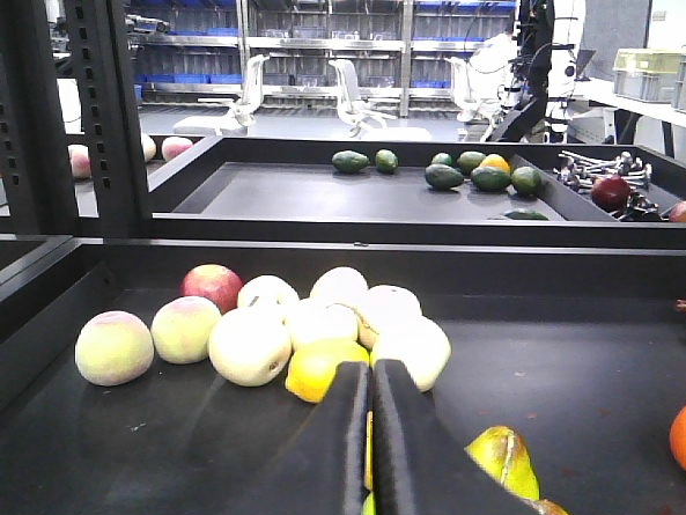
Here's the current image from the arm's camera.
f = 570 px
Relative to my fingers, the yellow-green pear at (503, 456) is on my right.
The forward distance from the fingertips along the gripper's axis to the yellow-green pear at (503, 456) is 22.7 cm.
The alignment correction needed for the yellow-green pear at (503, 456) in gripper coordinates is 9.8 cm right and 20.4 cm down.
